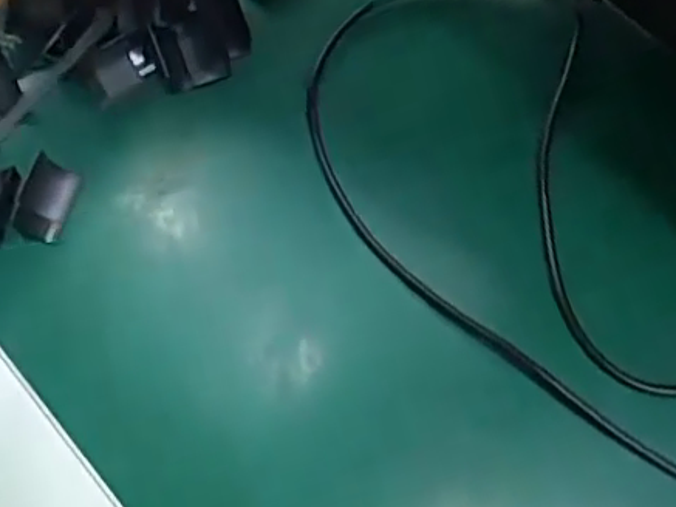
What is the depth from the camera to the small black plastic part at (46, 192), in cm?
36.0
